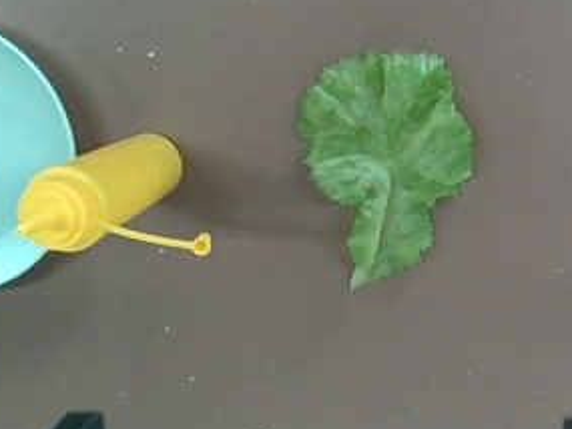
I need to know which is nearer the camera, point (97, 177) or point (235, 85). Answer in a sentence.

The closer one is point (97, 177).

How far from the camera would you say point (494, 413) is (millimetres)? Tell me briefly.

579 mm.

What distance separates point (564, 97) from the camera (millimetres)? Tell me briefly.

Looks like 513 mm.

What's the depth to point (298, 143) (millimetres)? Answer in a sentence.

That's 552 mm.

Estimate the camera's range to point (436, 313). [millimetres] Tell me briefly.

567 mm or so.

Estimate depth: point (247, 101). [millimetres] Answer in a sentence.

Point (247, 101) sits about 550 mm away.

